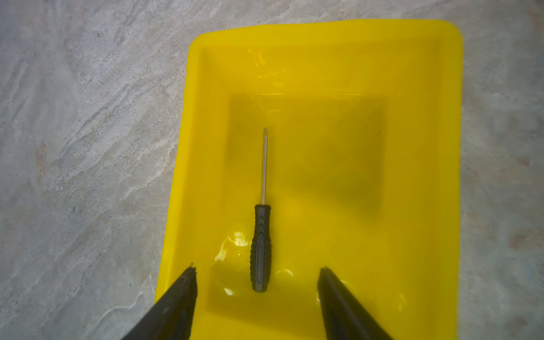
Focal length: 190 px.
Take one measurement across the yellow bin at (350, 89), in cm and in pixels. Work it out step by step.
Physical size ≈ 17.6 cm
Opposite edges: (173, 177), (458, 182)
Size in the image = √((458 − 173)² + (182 − 177)²) = 285 px
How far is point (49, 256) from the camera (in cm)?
24.4
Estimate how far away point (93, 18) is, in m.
0.28
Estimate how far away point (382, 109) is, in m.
0.17
